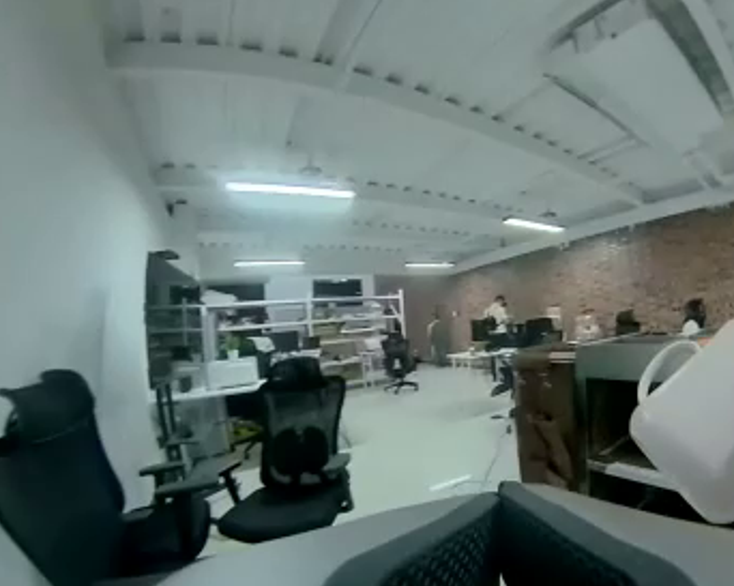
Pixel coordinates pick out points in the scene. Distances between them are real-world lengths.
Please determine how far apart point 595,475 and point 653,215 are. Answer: 4.36 meters
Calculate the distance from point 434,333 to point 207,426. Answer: 3.59 meters
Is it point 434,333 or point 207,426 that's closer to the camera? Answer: point 207,426
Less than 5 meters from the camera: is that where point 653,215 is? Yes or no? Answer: yes
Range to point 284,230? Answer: 5.19 meters
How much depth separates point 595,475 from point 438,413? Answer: 3.26 meters
